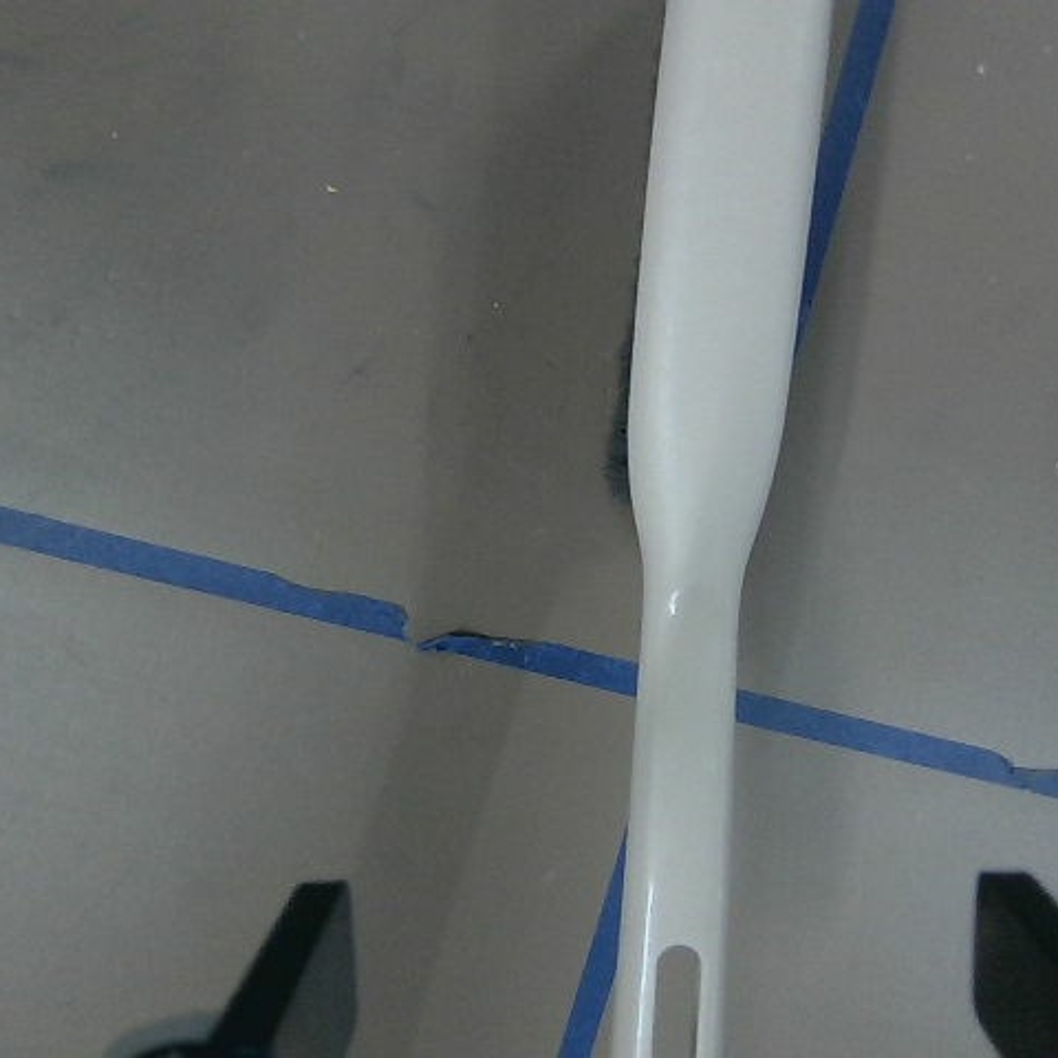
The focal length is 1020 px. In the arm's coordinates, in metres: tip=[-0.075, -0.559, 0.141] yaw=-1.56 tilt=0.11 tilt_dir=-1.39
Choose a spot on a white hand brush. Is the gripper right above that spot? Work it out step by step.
White hand brush: pixel (741, 60)
Spot straight below the gripper: (573, 694)
Gap right in the image ≈ 0.035 m
Gap up in the image ≈ 0.159 m
Image right, in the arm's axes = (cos(yaw), sin(yaw)) = (cos(-1.56), sin(-1.56)) = (0.011, -1.000)
Image up, in the arm's axes = (-sin(yaw), cos(yaw)) = (1.000, 0.011)
Move = gap right * image right + gap up * image up = 0.035 * (0.011, -1.000) + 0.159 * (1.000, 0.011) = (0.159, -0.033) m
Target = tip + move = (-0.075, -0.559) + (0.159, -0.033) = (0.084, -0.592) m
Length of the move = sqrt(0.159^2 + (-0.033)^2) = 0.162 m
Lined up (within 0.02 m)? 0.162 >= 0.02, so no
